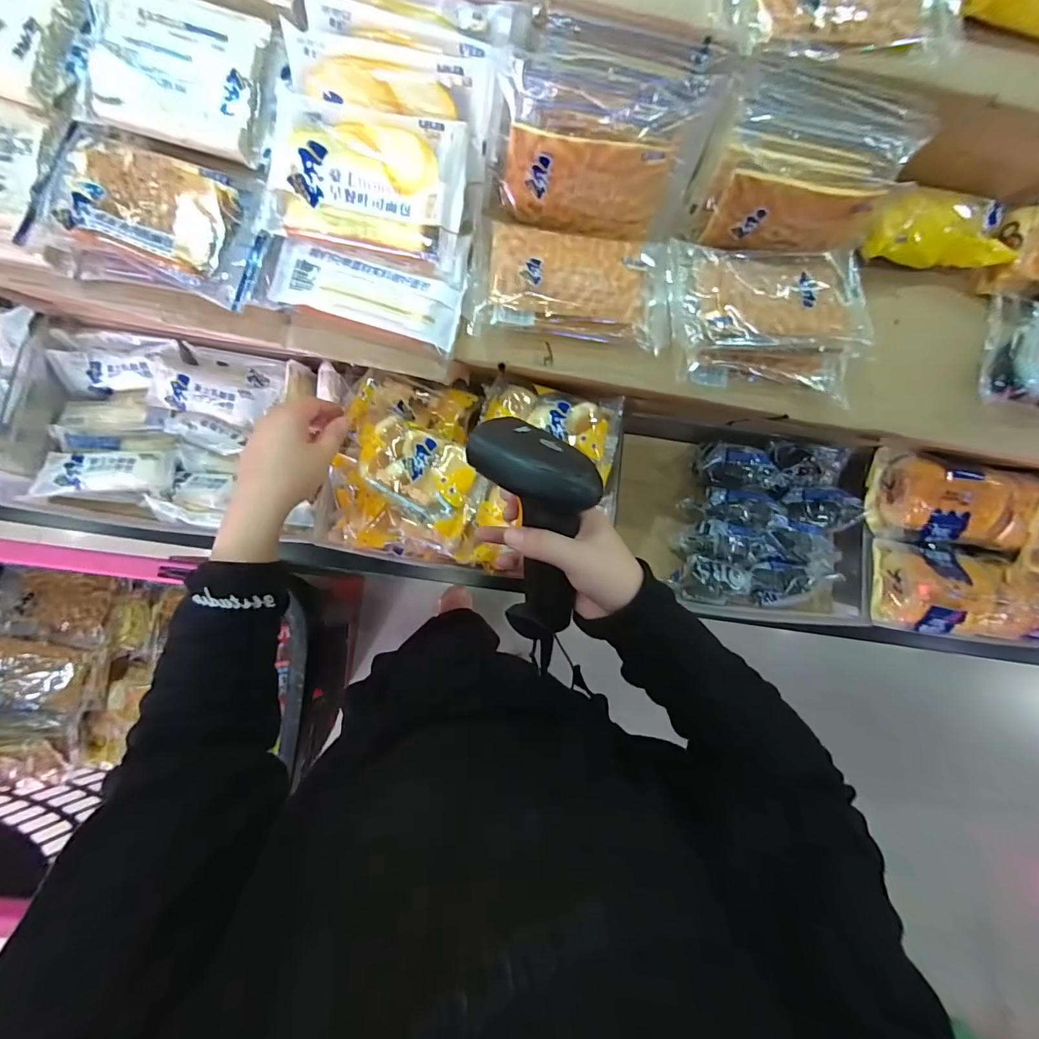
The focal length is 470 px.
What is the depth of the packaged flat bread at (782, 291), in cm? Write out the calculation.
Edges: (671, 296), (865, 296)
True span ~ 16.3 cm
Span in the image = 865 - 671 = 194 px
Depth = focal length * true span / span in the image = 470 * 16.3 / 194 = 39.5 cm
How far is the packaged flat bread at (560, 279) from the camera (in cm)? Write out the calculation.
Edges: (485, 270), (667, 300)
True span ~ 15.3 cm
Span in the image = sqrt((667 - 485)**2 + (300 - 270)**2) = 184 px
Depth = focal length * true span / span in the image = 470 * 15.3 / 184 = 39.1 cm
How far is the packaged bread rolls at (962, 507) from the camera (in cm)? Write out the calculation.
Edges: (867, 481), (1038, 510)
True span ~ 19.2 cm
Span in the image = sqrt((1038 - 867)**2 + (510 - 481)**2) = 173 px
Depth = focal length * true span / span in the image = 470 * 19.2 / 173 = 52.2 cm
